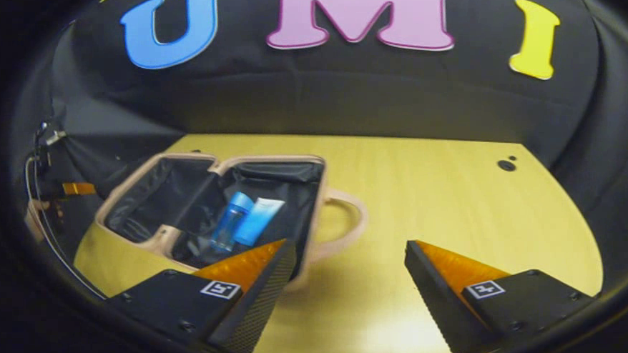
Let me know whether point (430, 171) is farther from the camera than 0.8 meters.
no

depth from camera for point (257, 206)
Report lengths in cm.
37 centimeters

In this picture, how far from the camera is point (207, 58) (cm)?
37 centimeters

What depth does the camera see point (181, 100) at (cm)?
50 centimeters

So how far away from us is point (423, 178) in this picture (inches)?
17 inches

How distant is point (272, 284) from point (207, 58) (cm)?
52 centimeters

